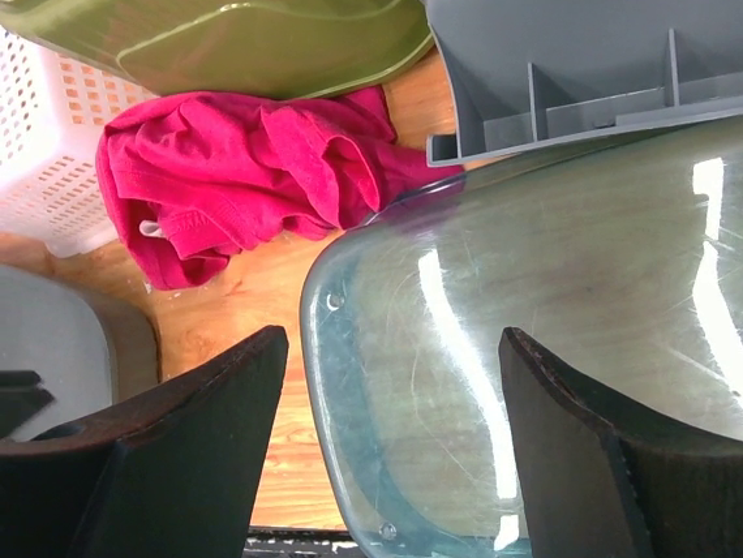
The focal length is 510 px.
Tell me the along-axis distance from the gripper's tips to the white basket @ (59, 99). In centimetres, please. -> 25.2 centimetres along the approach axis.
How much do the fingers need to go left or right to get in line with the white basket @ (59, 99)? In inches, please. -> Around 9.9 inches to the left.
